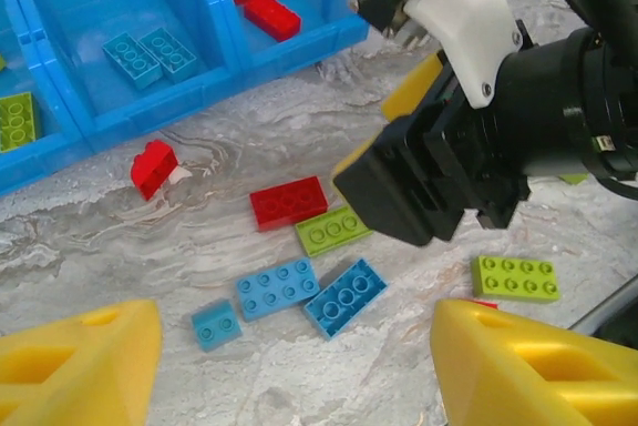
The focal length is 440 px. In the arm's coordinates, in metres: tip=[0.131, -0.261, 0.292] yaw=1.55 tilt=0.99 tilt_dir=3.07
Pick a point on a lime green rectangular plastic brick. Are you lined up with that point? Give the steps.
Lime green rectangular plastic brick: at (511, 279)
Going straight down, the gripper lands at: (270, 395)
Error right in the picture ≈ 0.197 m
Error up in the picture ≈ 0.084 m
Picture right, in the arm's axes = (cos(yaw), sin(yaw)) = (cos(1.55), sin(1.55)) = (0.021, 1.000)
Picture up, in the arm's axes = (-sin(yaw), cos(yaw)) = (-1.000, 0.021)
Move = error right × picture right + error up × picture up = 0.197 × (0.021, 1.000) + 0.084 × (-1.000, 0.021) = (-0.080, 0.199) m
Goal = tip + move = (0.131, -0.261) + (-0.080, 0.199) = (0.051, -0.062) m
Distance to move = √((-0.080)² + 0.199²) = 0.214 m
Lined up (within 0.02 m)? 0.214 ≥ 0.02, so no
